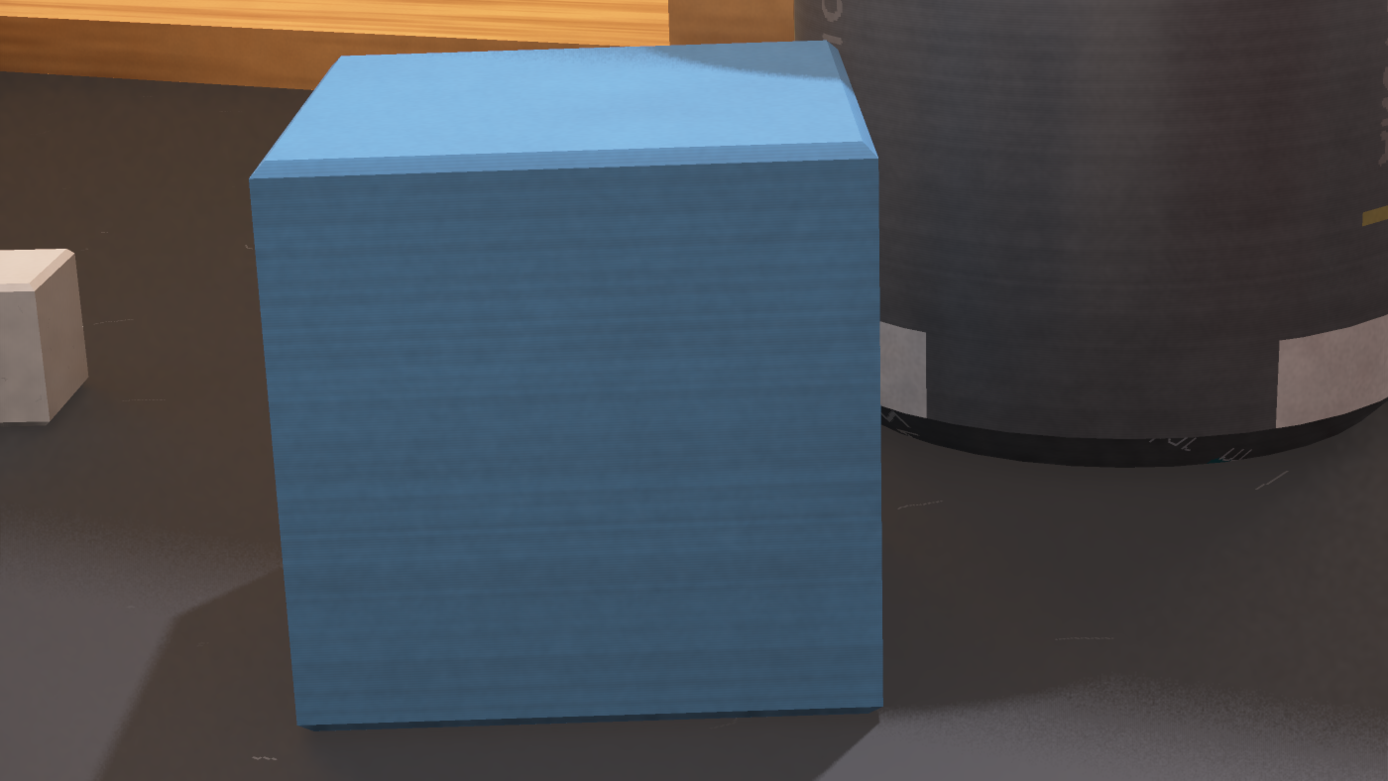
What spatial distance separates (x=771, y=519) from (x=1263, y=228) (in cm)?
9.4

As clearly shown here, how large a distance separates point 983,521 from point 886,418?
0.03m

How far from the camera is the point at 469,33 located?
577mm

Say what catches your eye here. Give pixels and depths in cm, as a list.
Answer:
- block (576,387): 23.9 cm

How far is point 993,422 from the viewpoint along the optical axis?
31.6 cm

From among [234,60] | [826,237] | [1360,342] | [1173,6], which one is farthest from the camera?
[234,60]

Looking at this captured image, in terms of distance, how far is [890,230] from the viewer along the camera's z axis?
0.32 meters

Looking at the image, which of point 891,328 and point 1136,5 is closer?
point 1136,5

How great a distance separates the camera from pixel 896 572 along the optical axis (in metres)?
0.29

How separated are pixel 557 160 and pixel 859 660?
0.06 metres

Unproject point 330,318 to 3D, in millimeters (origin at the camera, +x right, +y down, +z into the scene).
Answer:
(-35, -7, 236)

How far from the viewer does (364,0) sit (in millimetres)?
631

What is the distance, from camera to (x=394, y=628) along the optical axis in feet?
0.81

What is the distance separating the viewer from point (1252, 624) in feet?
0.89

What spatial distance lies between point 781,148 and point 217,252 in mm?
230

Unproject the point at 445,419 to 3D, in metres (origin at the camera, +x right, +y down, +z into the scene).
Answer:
(-0.024, 0.003, 0.240)

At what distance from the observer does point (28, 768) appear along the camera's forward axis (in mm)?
245
